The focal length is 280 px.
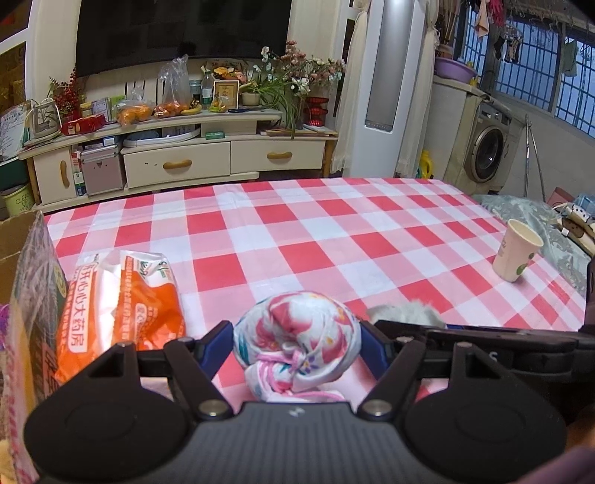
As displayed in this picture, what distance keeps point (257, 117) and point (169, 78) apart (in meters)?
0.485

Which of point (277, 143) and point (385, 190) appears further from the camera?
point (277, 143)

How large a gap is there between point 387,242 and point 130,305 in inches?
12.69

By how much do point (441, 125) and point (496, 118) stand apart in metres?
0.458

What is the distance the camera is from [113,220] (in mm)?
344

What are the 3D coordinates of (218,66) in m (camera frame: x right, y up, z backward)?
(-0.409, 1.027, -1.161)

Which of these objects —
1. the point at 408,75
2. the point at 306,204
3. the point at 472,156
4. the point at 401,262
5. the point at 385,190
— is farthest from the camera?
the point at 472,156

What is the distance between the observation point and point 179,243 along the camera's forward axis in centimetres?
31.8

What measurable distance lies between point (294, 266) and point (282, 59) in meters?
1.402

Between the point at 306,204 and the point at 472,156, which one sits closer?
the point at 306,204

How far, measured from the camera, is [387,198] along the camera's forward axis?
494 mm

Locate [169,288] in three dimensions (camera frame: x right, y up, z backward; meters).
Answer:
(-0.094, -0.021, -0.190)

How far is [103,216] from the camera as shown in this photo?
0.349 m

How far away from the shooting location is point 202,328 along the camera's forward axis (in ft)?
0.740

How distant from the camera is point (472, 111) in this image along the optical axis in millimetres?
1323

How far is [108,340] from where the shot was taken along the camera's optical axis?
12.8 cm

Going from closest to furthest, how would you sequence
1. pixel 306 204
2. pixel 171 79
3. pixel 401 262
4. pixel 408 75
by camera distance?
pixel 401 262, pixel 306 204, pixel 171 79, pixel 408 75

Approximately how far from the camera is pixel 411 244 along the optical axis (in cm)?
37.4

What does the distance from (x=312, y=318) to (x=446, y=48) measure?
92.84 inches

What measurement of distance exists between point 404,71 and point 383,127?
13.68 inches

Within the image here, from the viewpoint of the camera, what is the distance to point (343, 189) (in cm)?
49.6

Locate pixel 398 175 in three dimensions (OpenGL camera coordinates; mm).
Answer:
(600, 495, -1495)

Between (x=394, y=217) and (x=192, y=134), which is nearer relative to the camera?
(x=394, y=217)
